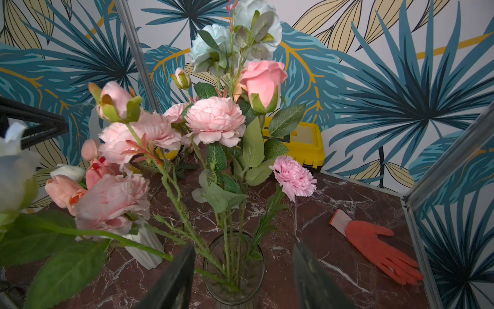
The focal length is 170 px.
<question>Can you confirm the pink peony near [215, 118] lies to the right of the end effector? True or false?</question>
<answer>false</answer>
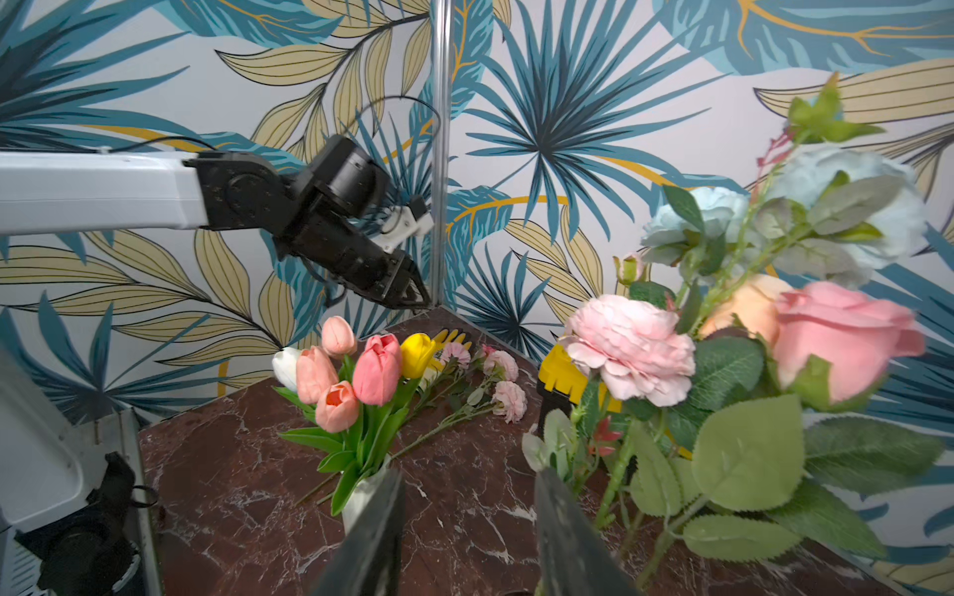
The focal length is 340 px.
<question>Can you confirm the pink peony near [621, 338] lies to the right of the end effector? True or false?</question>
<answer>true</answer>
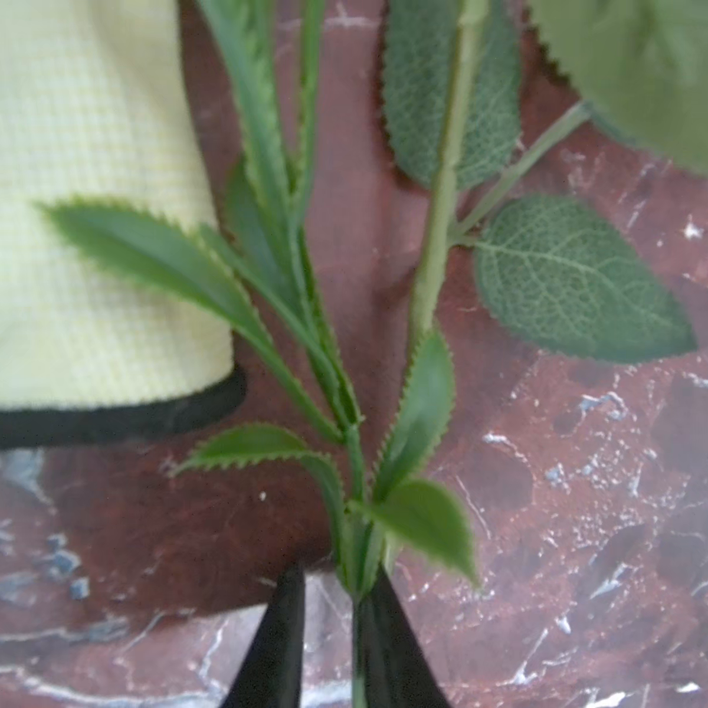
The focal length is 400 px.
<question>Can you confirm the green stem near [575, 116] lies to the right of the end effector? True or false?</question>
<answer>true</answer>
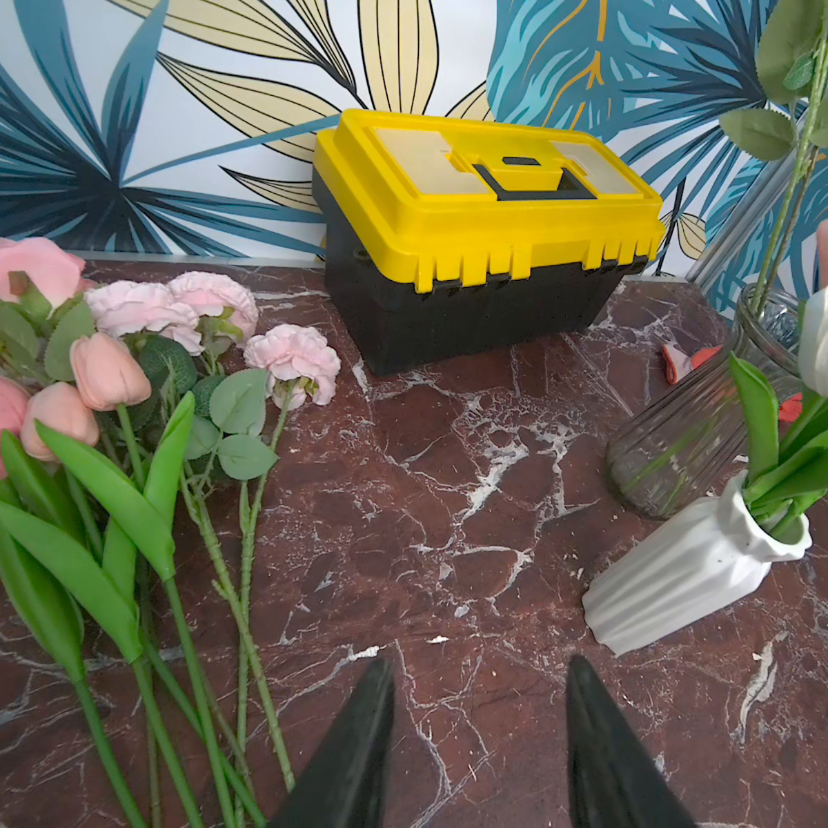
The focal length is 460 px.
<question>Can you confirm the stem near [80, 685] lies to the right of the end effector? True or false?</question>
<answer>false</answer>
